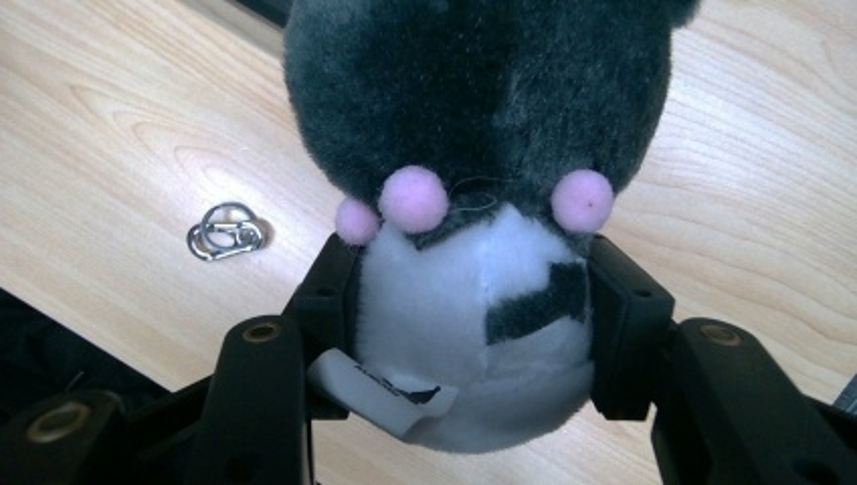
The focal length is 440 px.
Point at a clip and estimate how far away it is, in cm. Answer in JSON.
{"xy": [245, 233], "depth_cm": 26.2}
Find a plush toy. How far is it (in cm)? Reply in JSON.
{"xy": [478, 106], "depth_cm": 6.9}
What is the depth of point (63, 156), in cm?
27.2
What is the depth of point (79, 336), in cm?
29.3
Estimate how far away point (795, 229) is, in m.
0.237
